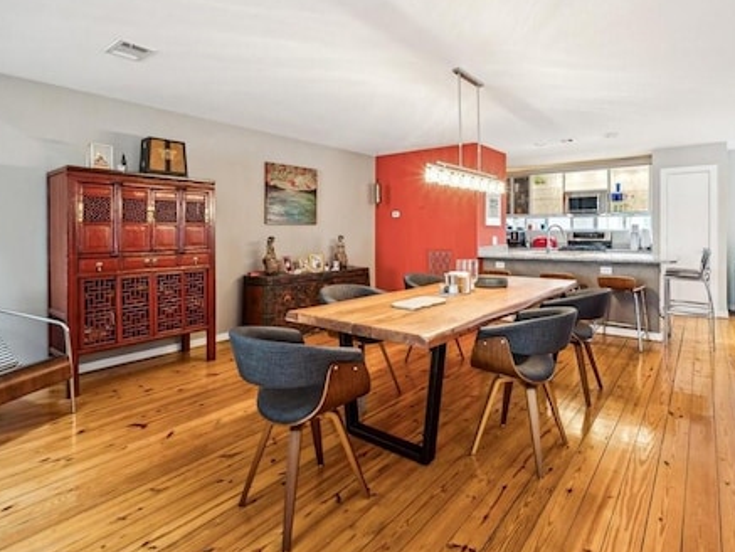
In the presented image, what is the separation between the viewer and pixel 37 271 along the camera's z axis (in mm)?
4051

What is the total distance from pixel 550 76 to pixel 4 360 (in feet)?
14.0

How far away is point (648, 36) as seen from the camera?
95.7 inches

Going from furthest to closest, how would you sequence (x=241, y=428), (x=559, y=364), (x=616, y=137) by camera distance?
(x=616, y=137) → (x=559, y=364) → (x=241, y=428)

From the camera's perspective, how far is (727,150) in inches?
216

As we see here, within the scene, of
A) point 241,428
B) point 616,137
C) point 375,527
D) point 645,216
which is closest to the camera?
point 375,527

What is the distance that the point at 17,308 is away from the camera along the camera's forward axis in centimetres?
400

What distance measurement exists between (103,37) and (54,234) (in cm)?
172

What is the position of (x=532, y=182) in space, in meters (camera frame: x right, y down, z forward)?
(3.07, -1.72, 7.66)

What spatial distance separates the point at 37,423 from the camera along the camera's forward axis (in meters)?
3.27

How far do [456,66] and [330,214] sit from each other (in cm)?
337

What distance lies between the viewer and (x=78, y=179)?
3706 millimetres

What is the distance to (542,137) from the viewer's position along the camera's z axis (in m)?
5.19

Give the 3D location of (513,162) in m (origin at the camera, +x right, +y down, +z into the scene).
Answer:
(2.58, -1.97, 7.24)

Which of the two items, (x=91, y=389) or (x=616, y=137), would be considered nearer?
(x=91, y=389)

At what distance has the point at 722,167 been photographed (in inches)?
208

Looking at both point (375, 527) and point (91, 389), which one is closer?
point (375, 527)

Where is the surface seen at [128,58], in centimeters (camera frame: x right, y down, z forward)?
(-161, -152, 328)

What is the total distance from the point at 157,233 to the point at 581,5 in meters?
3.69

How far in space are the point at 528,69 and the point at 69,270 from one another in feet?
12.4

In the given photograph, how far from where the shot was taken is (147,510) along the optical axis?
2185mm

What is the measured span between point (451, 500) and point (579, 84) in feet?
10.5

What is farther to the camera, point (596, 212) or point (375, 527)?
point (596, 212)
